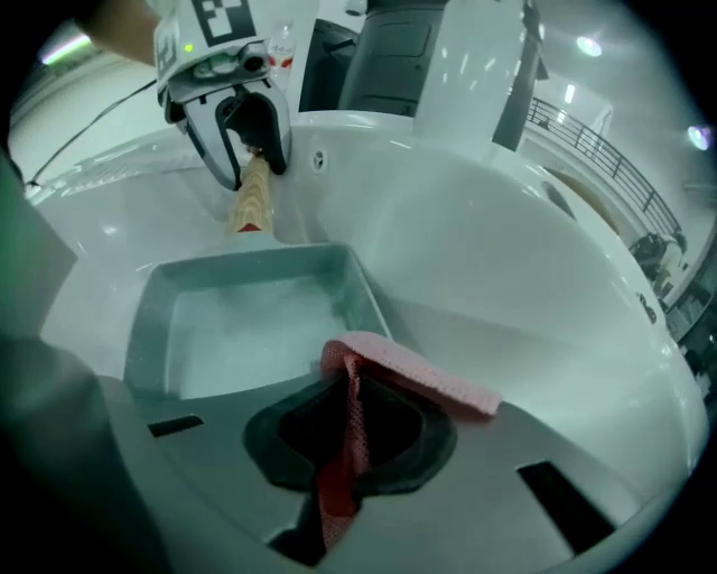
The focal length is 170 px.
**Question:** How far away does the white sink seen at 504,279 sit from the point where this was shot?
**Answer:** Looks like 6.6 centimetres.

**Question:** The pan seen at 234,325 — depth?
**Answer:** I'd estimate 10.9 centimetres.

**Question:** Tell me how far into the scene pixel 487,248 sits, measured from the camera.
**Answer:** Approximately 6.8 centimetres.

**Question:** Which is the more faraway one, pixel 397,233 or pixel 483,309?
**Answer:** Pixel 397,233 is the farther one.

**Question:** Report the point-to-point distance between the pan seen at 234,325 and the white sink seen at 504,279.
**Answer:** It's about 17.1 centimetres.

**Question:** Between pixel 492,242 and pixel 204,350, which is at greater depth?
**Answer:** Farther: pixel 204,350

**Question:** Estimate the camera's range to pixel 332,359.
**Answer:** Roughly 11.0 centimetres.

